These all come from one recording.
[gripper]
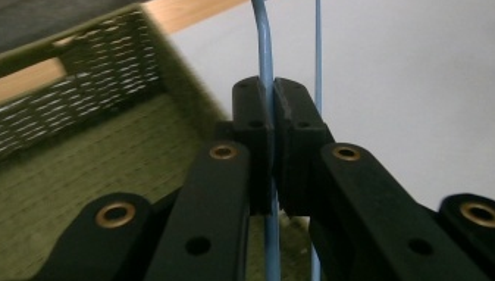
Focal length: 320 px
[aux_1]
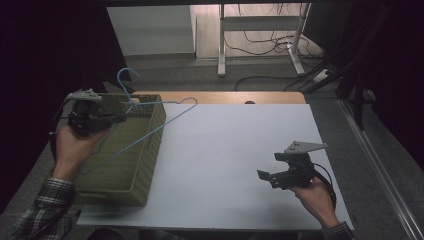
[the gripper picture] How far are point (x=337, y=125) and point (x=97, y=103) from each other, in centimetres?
27.2
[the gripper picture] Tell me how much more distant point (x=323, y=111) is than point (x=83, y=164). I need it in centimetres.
5.3
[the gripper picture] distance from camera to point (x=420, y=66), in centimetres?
43.0
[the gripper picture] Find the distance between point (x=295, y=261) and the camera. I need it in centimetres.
28.6
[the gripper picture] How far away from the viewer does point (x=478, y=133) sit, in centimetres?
38.6
